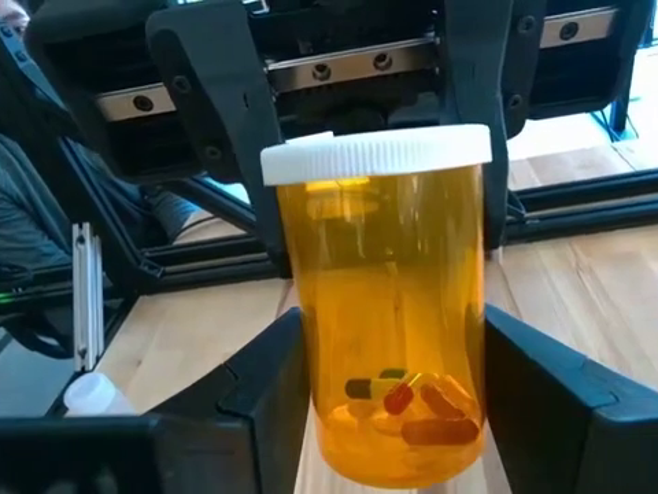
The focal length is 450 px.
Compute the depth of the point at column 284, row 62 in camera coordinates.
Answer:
5.2 inches
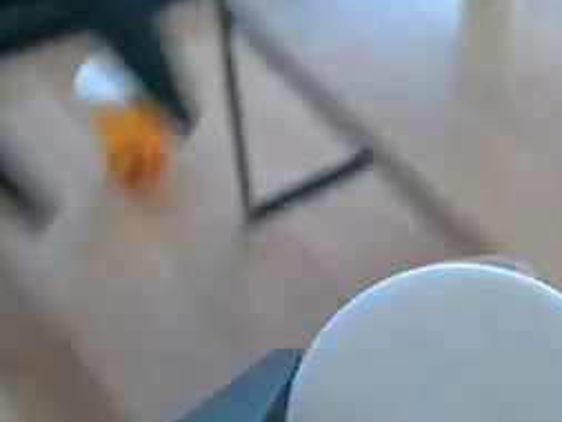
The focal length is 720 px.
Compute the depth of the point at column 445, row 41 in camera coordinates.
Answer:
12.3 inches
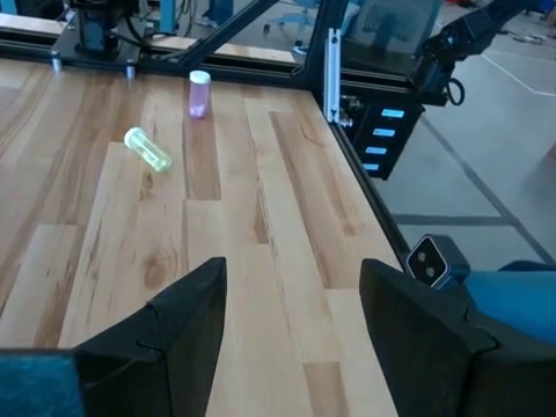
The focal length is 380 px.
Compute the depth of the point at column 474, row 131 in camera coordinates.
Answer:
102.0 inches
